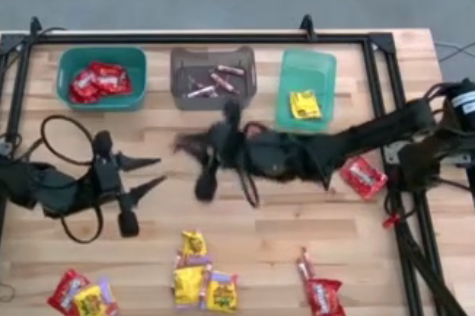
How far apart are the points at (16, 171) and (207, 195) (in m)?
0.323
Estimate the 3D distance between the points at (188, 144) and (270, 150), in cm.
17.4
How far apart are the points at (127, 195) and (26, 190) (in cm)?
17.0
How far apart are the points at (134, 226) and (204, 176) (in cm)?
14.4
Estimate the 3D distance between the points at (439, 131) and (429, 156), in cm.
17.1
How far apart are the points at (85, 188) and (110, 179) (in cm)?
6.8
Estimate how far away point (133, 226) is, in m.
0.778
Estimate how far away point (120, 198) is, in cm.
81.7
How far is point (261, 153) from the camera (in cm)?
71.4
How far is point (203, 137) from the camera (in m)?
0.837
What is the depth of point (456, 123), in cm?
70.9
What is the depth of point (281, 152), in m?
0.712
